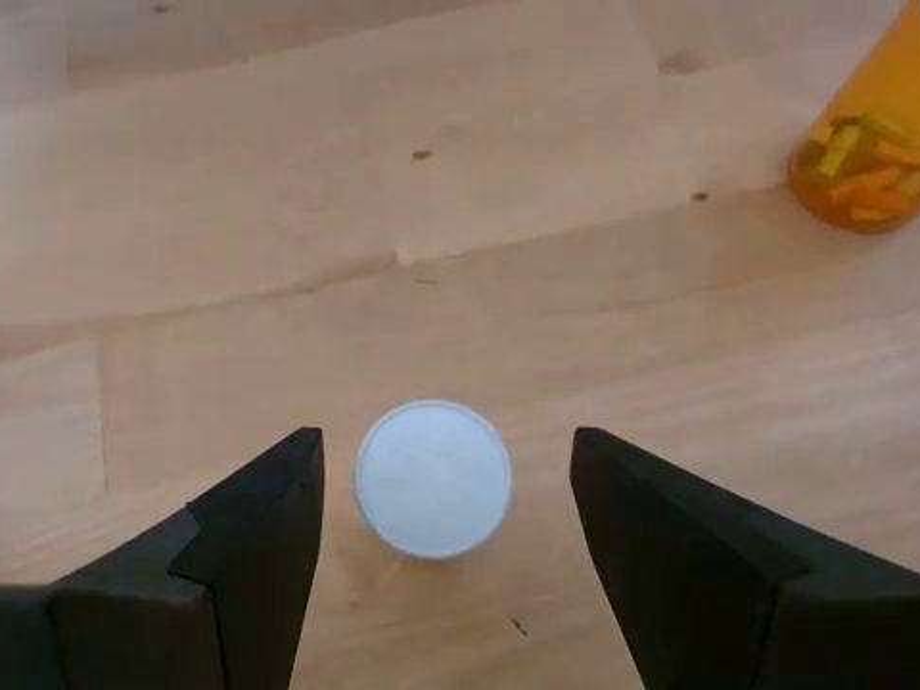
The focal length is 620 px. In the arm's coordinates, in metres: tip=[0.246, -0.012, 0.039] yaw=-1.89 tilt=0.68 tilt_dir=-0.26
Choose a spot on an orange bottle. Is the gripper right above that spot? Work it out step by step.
Orange bottle: at (897, 146)
Spot straight below the gripper: (441, 459)
Gap right in the picture: about 0.114 m
Gap up in the picture: about 0.078 m
Picture right, in the arm's axes = (cos(yaw), sin(yaw)) = (cos(-1.89), sin(-1.89)) = (-0.314, -0.949)
Picture up, in the arm's axes = (-sin(yaw), cos(yaw)) = (0.949, -0.314)
Move = gap right * picture right + gap up * picture up = 0.114 * (-0.314, -0.949) + 0.078 * (0.949, -0.314) = (0.038, -0.133) m
Target = tip + move = (0.246, -0.012) + (0.038, -0.133) = (0.284, -0.145) m
Length of the move = sqrt(0.038^2 + (-0.133)^2) = 0.138 m
Lined up (within 0.02 m)? 0.138 >= 0.02, so no
